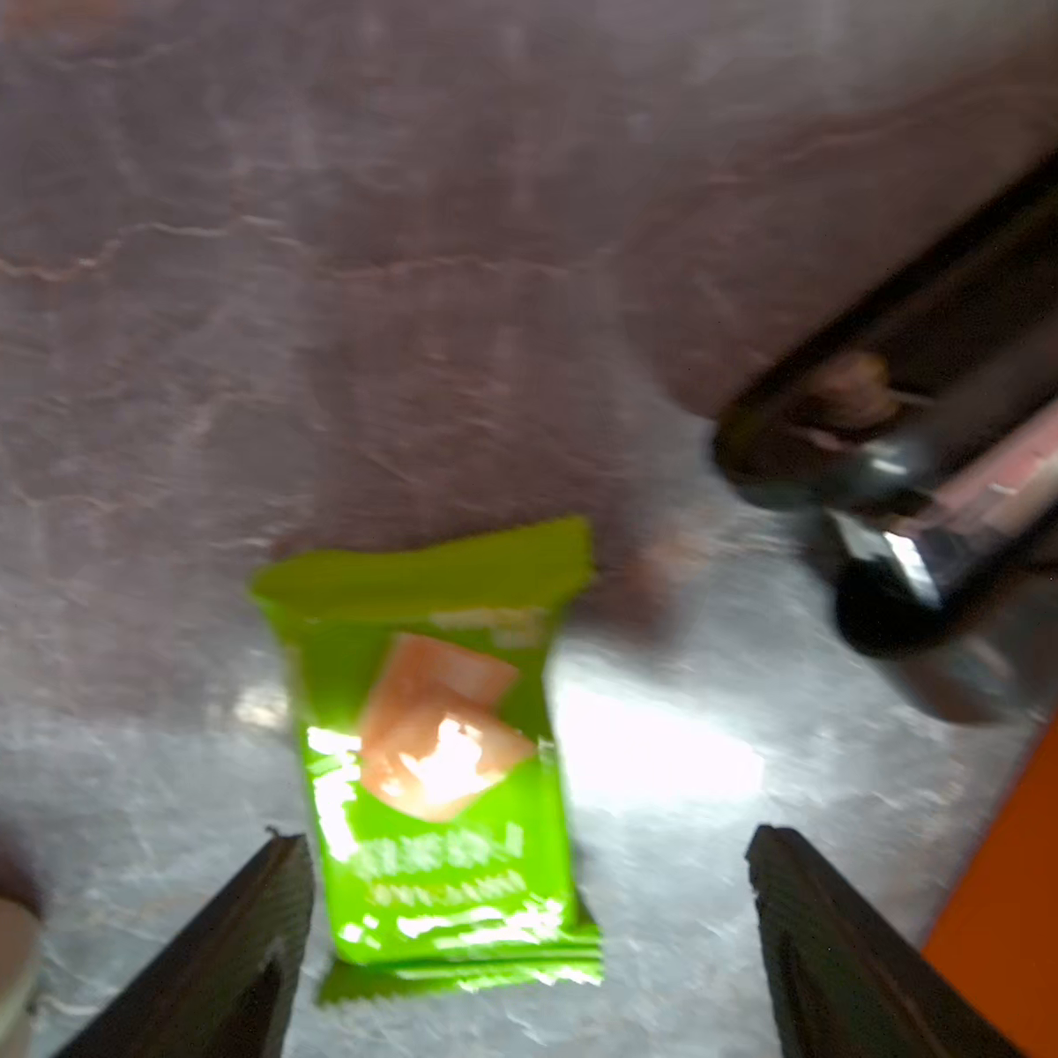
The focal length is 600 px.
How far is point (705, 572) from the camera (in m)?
0.109
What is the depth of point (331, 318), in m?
0.091
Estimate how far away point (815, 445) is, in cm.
7.8
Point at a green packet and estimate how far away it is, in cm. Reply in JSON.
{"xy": [413, 637], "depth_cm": 9.1}
